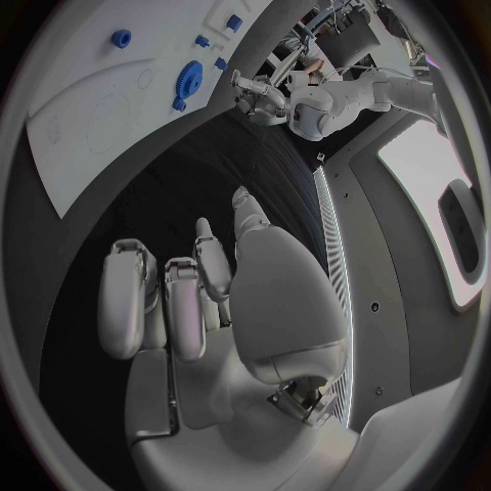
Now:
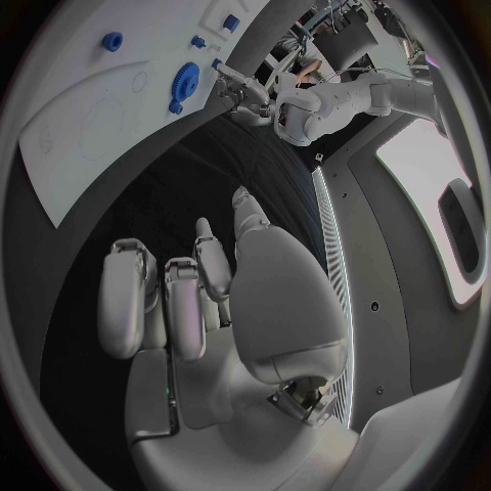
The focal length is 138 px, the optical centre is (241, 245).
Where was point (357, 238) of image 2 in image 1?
[358, 239]
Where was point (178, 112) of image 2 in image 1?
[182, 109]
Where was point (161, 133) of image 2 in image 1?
[164, 130]
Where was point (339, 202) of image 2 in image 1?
[340, 202]
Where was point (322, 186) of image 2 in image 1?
[324, 186]
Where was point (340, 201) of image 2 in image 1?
[341, 201]
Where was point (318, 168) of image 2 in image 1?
[320, 168]
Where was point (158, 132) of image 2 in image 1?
[161, 128]
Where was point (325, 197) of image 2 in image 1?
[326, 196]
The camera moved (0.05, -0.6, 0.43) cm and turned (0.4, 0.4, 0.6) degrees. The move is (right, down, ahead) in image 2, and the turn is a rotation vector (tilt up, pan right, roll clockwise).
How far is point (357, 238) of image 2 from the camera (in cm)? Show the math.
Same point in image 1: (358, 239)
Lens distortion: too large to triangulate
Depth by eye ≈ 142.2 cm
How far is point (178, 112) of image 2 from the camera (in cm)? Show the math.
Same point in image 1: (182, 109)
Lens distortion: too large to triangulate
Depth by eye ≈ 18.2 cm
